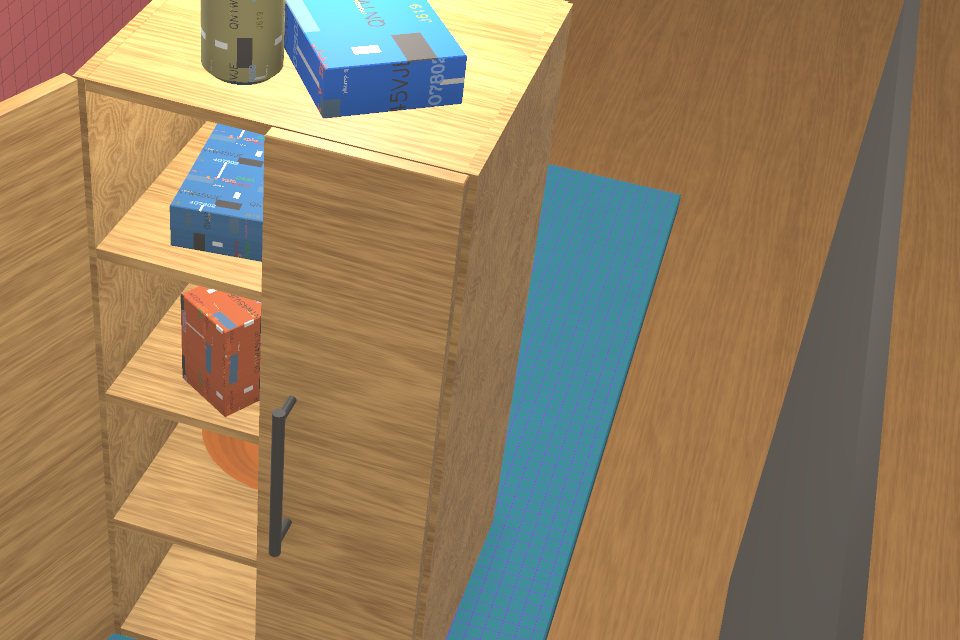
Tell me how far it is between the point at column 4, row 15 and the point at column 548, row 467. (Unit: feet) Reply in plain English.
approx 2.7 feet
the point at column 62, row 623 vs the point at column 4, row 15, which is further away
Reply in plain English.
The point at column 4, row 15 is the more distant one.
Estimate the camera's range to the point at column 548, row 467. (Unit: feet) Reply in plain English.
6.0 feet or so.
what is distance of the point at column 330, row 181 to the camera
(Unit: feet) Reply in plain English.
Approximately 3.7 feet.
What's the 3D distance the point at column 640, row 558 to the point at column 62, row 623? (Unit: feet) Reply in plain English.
Close to 4.9 feet.
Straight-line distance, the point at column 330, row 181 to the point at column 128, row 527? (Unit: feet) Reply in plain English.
1.6 feet or so.
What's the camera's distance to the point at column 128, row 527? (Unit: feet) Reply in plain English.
Roughly 4.8 feet from the viewpoint.
